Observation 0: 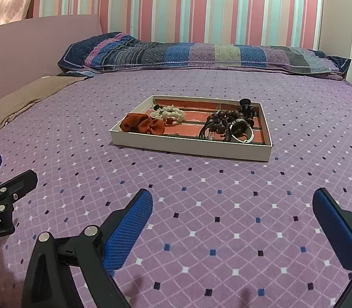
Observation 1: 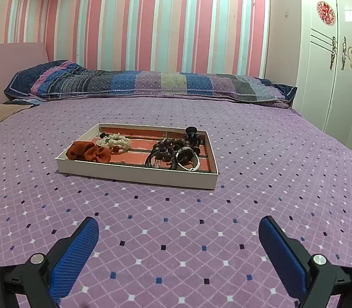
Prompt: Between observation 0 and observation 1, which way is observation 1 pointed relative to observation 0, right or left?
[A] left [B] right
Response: B

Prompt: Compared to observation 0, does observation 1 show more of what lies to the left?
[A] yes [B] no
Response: B

